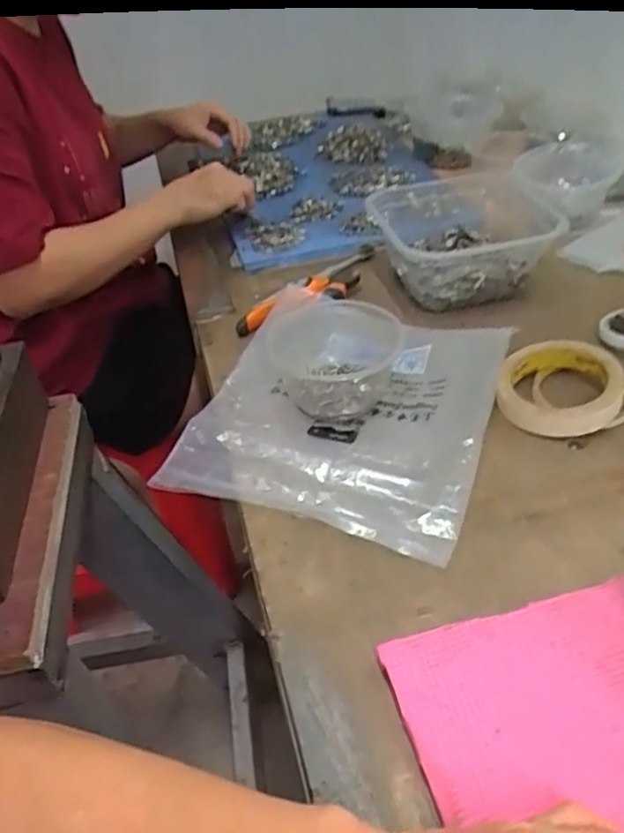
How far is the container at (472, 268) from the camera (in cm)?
74.0
